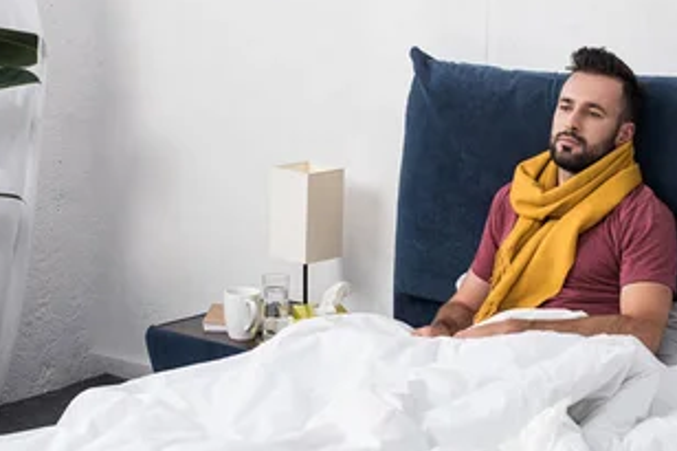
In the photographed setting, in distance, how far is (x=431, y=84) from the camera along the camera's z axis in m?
3.99

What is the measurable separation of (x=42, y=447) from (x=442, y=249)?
1.29 metres

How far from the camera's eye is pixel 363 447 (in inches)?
105

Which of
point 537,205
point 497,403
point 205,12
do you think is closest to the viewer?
point 497,403

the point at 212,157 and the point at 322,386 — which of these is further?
the point at 212,157

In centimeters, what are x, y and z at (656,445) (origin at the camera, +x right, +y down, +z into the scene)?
(54, 37, 286)

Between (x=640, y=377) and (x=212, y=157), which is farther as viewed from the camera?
(x=212, y=157)

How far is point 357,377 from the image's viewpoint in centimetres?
312

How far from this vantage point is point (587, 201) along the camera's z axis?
3.64 meters

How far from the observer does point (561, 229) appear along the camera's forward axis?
3.66 m

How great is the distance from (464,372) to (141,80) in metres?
2.27

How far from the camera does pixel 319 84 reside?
462cm

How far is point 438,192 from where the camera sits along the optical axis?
3960 millimetres

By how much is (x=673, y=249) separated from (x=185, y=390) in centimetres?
109

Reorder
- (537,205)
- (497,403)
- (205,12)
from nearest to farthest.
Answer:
1. (497,403)
2. (537,205)
3. (205,12)

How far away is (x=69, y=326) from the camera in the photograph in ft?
17.2

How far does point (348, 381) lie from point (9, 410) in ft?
6.97

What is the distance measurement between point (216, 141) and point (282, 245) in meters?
0.57

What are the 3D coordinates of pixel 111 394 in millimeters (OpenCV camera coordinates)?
(-408, 304, 3085)

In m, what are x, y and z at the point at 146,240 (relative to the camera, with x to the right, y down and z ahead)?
(-0.57, 0.05, 5.12)

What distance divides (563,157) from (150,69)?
1716mm

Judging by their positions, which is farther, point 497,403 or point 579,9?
point 579,9

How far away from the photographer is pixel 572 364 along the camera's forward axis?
2.97 m
